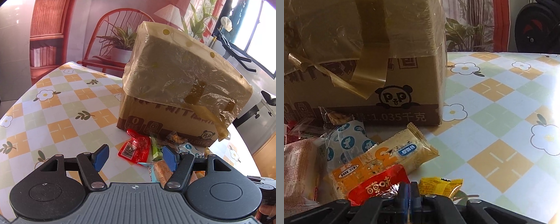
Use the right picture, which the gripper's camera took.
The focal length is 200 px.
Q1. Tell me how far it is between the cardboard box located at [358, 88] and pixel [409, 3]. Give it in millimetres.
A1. I get 93 mm.

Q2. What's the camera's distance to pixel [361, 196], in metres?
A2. Looks like 0.163 m.

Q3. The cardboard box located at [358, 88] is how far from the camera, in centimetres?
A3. Estimated at 18.0 cm.

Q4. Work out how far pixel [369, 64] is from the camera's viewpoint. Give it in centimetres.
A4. Looks like 17.9 cm.

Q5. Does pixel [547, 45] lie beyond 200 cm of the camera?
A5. No

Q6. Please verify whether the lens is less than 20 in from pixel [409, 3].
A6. Yes

